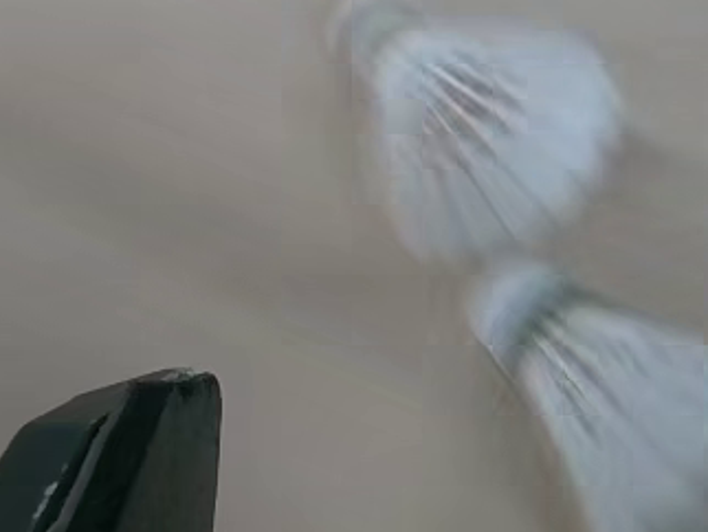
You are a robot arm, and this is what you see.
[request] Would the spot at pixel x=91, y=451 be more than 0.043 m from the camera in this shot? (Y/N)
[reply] Y.
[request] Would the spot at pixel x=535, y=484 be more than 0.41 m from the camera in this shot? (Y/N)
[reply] N.
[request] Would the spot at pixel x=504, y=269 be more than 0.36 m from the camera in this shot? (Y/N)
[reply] N.
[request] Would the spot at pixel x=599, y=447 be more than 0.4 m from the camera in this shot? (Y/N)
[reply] N.
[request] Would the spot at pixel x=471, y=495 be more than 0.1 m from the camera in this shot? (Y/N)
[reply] Y.
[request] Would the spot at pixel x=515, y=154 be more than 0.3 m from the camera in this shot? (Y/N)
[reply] N.
